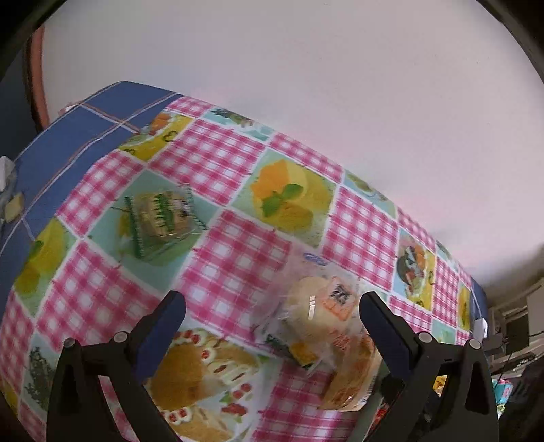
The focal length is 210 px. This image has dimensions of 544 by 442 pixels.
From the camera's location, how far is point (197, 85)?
0.298m

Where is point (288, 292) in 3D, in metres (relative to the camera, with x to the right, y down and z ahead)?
(0.012, 0.041, 0.143)

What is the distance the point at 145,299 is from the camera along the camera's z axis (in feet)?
0.531

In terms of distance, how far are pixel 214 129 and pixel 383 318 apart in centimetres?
31.5

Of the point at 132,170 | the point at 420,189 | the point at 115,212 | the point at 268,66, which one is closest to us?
the point at 115,212

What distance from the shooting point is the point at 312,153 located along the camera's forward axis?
0.316 metres

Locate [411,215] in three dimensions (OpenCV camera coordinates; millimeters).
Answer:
(268, -35, 335)

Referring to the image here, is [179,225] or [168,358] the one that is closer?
[168,358]

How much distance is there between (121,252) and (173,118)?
234mm

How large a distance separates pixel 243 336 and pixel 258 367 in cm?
3.4

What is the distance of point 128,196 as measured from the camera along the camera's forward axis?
0.599ft

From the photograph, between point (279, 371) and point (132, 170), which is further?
point (132, 170)

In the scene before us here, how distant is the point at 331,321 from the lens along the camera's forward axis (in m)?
0.134

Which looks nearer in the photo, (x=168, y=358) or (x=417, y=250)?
(x=168, y=358)

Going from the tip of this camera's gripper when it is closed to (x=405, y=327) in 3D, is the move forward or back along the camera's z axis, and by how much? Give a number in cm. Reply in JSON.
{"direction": "back", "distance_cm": 6.1}

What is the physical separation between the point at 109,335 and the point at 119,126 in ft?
1.019

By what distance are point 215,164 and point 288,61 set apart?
7.49 inches

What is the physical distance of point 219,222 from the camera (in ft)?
0.737

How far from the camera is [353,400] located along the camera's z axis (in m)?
0.137

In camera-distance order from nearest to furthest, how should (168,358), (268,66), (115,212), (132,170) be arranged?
(168,358) → (115,212) → (132,170) → (268,66)

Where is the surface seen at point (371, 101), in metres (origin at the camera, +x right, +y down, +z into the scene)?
(0.143, -0.189, 0.229)

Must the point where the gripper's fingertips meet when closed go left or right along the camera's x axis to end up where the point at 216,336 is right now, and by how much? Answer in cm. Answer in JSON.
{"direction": "left", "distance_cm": 5.0}

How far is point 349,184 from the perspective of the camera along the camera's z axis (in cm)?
30.8

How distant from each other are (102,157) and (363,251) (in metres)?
0.393

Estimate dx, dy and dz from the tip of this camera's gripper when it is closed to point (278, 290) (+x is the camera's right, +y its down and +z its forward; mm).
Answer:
(6, 6, 16)

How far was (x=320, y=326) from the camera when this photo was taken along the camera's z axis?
0.433 feet

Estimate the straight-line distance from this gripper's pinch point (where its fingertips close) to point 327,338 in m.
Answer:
0.056
